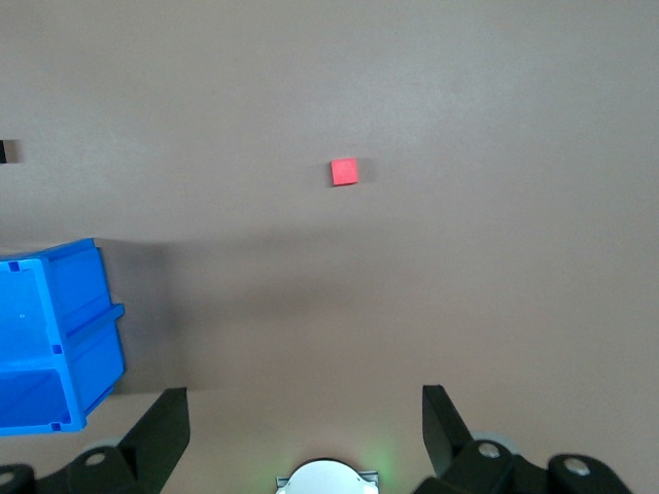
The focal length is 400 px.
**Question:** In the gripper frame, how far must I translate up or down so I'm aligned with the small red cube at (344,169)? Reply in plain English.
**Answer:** A correction of 12.5 centimetres up.

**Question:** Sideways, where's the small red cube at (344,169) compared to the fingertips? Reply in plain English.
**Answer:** From here, 3.3 centimetres to the right.

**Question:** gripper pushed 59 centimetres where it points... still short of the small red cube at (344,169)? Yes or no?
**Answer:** no

